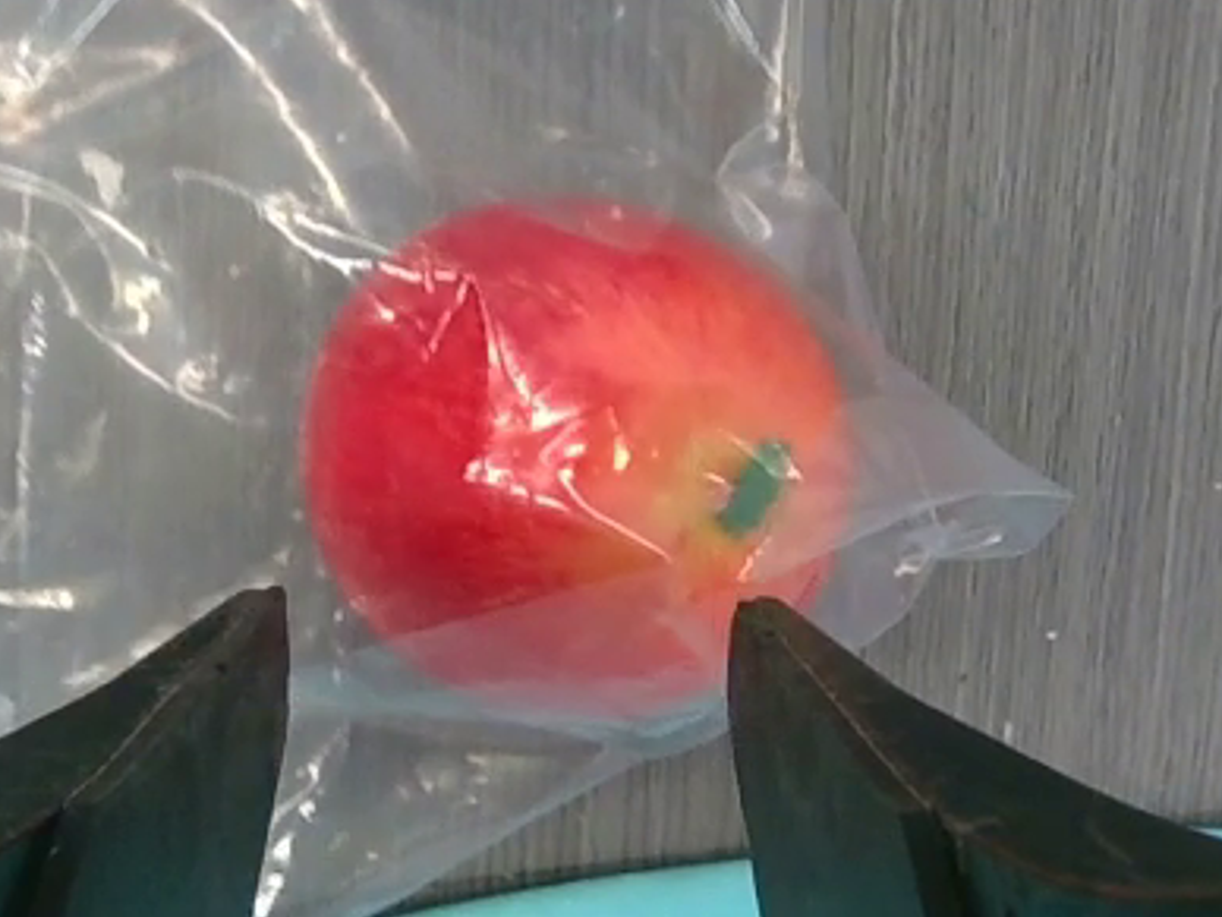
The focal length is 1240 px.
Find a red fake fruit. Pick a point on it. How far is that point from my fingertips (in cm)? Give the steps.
Where the fingertips would meet: at (503, 619), depth ≈ 14.9 cm
Red fake fruit: at (571, 455), depth ≈ 15.7 cm
Forward = object depth - fingertip depth = 15.7 - 14.9 = 0.8 cm
Right of the fingertips ≈ 0.8 cm
Down from the fingertips ≈ -2.0 cm
Straight-line distance = √(forward² + right² + down²) = √(0.8² + 0.8² + (-2.0)²) = 2.3 cm
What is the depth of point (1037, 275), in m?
0.240
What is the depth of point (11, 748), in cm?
9.6
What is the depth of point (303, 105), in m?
0.215
